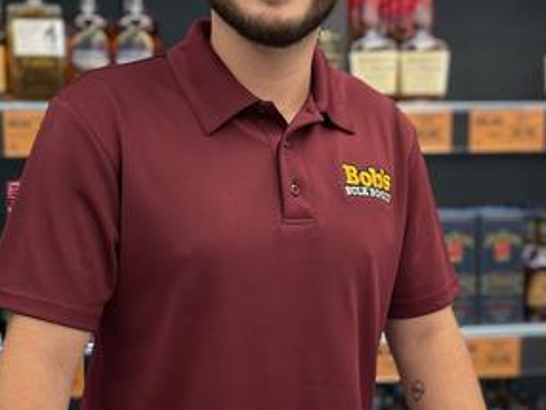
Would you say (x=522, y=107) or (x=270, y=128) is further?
(x=522, y=107)

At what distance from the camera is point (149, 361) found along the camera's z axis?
131 centimetres

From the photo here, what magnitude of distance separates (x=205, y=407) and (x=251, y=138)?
0.37 meters

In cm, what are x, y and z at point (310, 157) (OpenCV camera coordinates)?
(5, -7, 137)

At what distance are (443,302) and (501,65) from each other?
1.63 m

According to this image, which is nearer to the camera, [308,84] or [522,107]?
[308,84]

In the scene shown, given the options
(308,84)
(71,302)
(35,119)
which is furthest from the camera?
(35,119)

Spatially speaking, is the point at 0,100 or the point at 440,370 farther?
the point at 0,100

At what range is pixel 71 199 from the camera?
4.00ft

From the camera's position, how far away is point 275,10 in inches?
52.2

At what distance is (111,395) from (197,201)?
1.00 feet

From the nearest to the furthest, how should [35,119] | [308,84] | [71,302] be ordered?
[71,302] < [308,84] < [35,119]

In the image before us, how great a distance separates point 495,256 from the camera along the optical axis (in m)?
2.46

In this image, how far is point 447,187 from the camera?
9.63ft

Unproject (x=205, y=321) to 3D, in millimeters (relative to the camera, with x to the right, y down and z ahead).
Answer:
(-89, 153, 1291)

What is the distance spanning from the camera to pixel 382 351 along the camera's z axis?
227 cm

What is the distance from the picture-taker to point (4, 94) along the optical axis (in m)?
2.28

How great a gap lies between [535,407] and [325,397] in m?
1.66

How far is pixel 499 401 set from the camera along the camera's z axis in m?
2.77

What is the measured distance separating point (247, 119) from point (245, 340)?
0.99ft

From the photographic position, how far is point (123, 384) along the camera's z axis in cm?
134

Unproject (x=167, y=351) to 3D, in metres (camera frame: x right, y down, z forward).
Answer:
(-0.14, 0.19, 1.30)

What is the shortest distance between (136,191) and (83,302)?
0.16 metres
